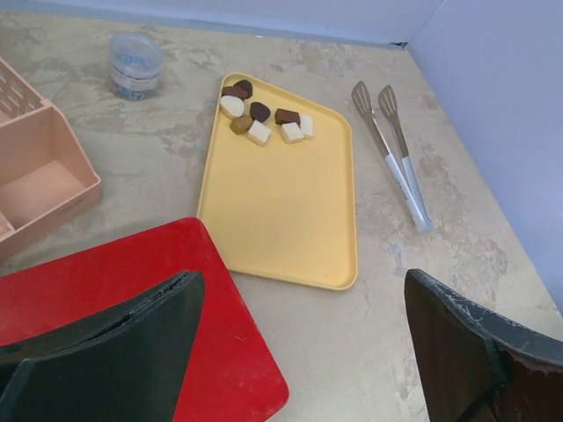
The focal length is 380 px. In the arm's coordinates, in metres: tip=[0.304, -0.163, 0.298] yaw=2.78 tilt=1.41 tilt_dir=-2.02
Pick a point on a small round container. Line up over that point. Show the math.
Small round container: at (136, 54)
Going straight down, the gripper lands at: (171, 377)
Offset right in the picture ≈ -0.117 m
Offset up in the picture ≈ 0.334 m
Picture right, in the arm's axes = (cos(yaw), sin(yaw)) = (cos(2.78), sin(2.78)) = (-0.935, 0.354)
Picture up, in the arm's axes = (-sin(yaw), cos(yaw)) = (-0.354, -0.935)
Move = offset right × picture right + offset up × picture up = -0.117 × (-0.935, 0.354) + 0.334 × (-0.354, -0.935) = (-0.009, -0.354) m
Target = tip + move = (0.304, -0.163) + (-0.009, -0.354) = (0.295, -0.517) m
Length of the move = √((-0.009)² + (-0.354)²) = 0.354 m
Lined up before moving (within 0.02 m)? 0.354 ≥ 0.02, so no
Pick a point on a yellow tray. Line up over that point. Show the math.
Yellow tray: at (276, 208)
Going straight down, the gripper lands at: (171, 377)
Offset right in the picture ≈ 0.092 m
Offset up in the picture ≈ 0.215 m
Picture right, in the arm's axes = (cos(yaw), sin(yaw)) = (cos(2.78), sin(2.78)) = (-0.935, 0.354)
Picture up, in the arm's axes = (-sin(yaw), cos(yaw)) = (-0.354, -0.935)
Move = offset right × picture right + offset up × picture up = 0.092 × (-0.935, 0.354) + 0.215 × (-0.354, -0.935) = (-0.162, -0.168) m
Target = tip + move = (0.304, -0.163) + (-0.162, -0.168) = (0.142, -0.331) m
Length of the move = √((-0.162)² + (-0.168)²) = 0.233 m
Lined up before moving (within 0.02 m)? 0.233 ≥ 0.02, so no
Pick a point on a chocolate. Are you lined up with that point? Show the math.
Chocolate: at (258, 109)
Going straight down, the gripper lands at: (171, 377)
Offset right in the picture ≈ 0.043 m
Offset up in the picture ≈ 0.353 m
Picture right, in the arm's axes = (cos(yaw), sin(yaw)) = (cos(2.78), sin(2.78)) = (-0.935, 0.354)
Picture up, in the arm's axes = (-sin(yaw), cos(yaw)) = (-0.354, -0.935)
Move = offset right × picture right + offset up × picture up = 0.043 × (-0.935, 0.354) + 0.353 × (-0.354, -0.935) = (-0.165, -0.315) m
Target = tip + move = (0.304, -0.163) + (-0.165, -0.315) = (0.139, -0.478) m
Length of the move = √((-0.165)² + (-0.315)²) = 0.356 m
Lined up (within 0.02 m)? 0.356 ≥ 0.02, so no
